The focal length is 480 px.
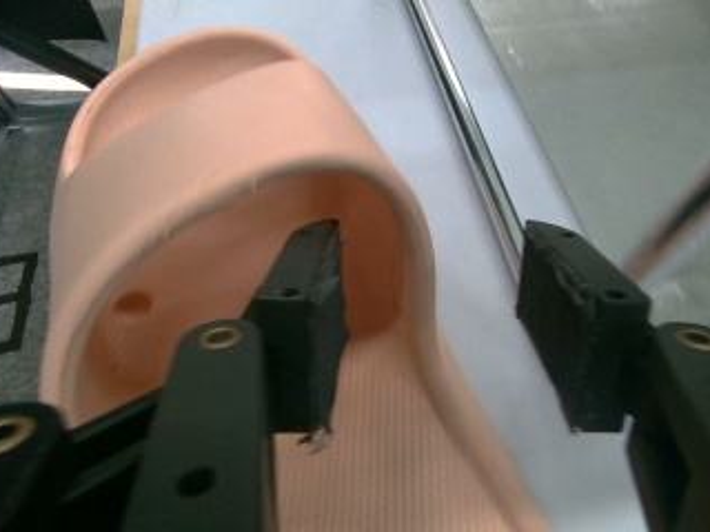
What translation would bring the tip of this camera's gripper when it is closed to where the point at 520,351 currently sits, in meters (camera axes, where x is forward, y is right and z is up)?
(0.045, 0.034, -0.026)

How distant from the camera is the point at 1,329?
92.6 centimetres

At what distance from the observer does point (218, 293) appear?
0.508 ft

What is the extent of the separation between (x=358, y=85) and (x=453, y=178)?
0.067 metres

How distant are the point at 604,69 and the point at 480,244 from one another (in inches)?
4.84

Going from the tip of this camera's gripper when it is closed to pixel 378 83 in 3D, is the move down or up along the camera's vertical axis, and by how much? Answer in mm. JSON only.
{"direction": "up", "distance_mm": 86}

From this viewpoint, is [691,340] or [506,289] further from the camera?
[506,289]

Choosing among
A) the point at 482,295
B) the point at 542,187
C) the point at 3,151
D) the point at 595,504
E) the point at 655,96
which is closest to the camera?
the point at 595,504

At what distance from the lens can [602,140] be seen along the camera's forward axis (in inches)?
7.79

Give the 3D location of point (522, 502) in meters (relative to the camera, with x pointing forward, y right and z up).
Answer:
(0.125, 0.045, -0.063)

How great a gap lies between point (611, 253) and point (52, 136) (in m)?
1.303

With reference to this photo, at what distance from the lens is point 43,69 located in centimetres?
127.7

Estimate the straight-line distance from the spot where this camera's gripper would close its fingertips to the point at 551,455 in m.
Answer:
0.073

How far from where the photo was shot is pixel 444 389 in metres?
0.132

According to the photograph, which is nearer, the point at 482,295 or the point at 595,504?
the point at 595,504

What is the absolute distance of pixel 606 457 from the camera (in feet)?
0.451

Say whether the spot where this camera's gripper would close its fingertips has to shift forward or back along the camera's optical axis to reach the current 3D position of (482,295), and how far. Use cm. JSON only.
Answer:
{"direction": "forward", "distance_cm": 5.6}

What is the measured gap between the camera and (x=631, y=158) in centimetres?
19.3

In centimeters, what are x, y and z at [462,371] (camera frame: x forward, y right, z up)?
(15.1, 3.5, -3.4)

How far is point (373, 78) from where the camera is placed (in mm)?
222

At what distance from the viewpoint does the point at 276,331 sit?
3.17 inches

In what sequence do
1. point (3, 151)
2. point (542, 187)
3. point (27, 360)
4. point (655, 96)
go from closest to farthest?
point (542, 187)
point (655, 96)
point (27, 360)
point (3, 151)

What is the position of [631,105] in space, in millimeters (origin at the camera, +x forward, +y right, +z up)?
(209, 127, 74)

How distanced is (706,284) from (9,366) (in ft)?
3.398

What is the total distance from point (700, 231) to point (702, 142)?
0.070 meters

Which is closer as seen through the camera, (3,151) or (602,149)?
(602,149)

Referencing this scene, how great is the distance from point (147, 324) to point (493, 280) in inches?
4.41
